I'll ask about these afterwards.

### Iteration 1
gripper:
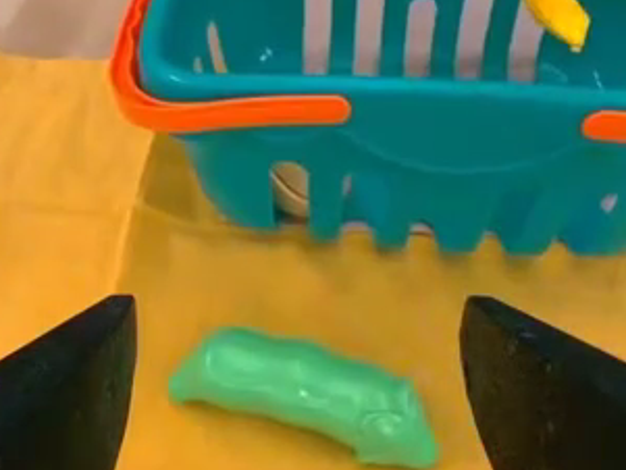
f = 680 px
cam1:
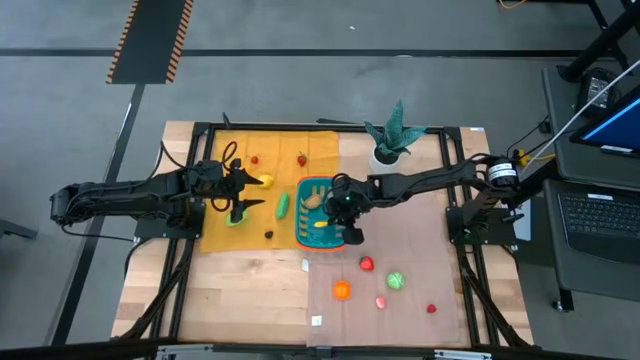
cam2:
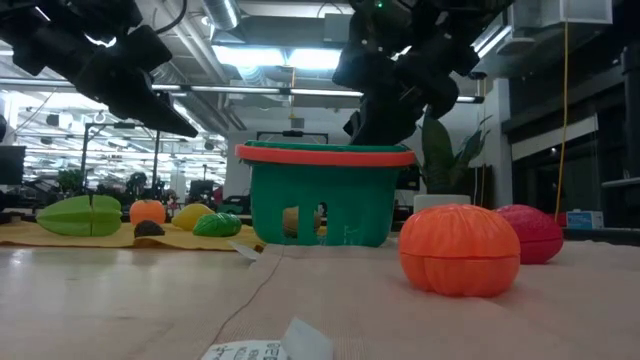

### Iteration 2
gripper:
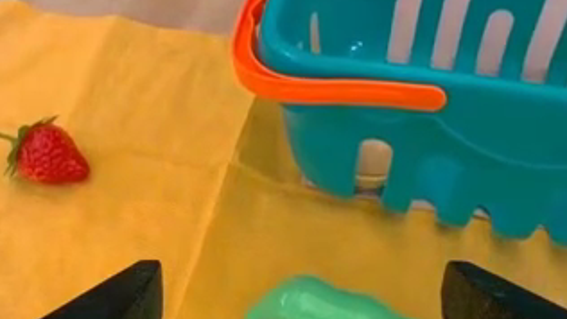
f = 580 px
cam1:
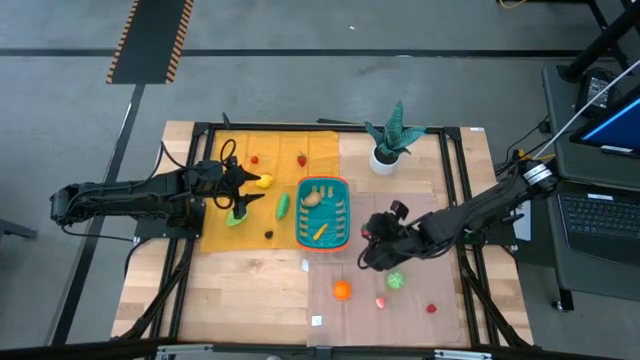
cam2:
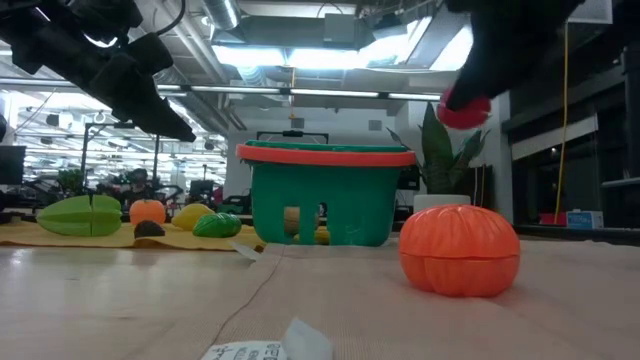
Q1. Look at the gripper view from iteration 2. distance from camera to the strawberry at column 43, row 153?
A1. Depth: 276 mm.

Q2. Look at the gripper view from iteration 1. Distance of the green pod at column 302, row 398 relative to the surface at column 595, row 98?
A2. Around 123 mm, point to point.

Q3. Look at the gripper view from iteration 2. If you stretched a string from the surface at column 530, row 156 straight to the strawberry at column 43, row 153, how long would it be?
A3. It comes to 213 mm.

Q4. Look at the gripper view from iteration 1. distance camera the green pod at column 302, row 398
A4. Close to 218 mm.

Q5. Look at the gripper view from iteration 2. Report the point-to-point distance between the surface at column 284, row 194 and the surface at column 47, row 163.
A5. About 116 mm, straight-line.

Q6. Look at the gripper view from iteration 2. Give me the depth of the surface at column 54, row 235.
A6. It's 266 mm away.

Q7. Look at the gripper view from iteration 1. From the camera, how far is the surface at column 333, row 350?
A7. Around 249 mm.

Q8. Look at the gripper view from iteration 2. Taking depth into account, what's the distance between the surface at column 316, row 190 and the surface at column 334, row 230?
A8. 24 mm or so.

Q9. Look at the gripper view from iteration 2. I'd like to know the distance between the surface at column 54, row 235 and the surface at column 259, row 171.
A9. Looks like 103 mm.

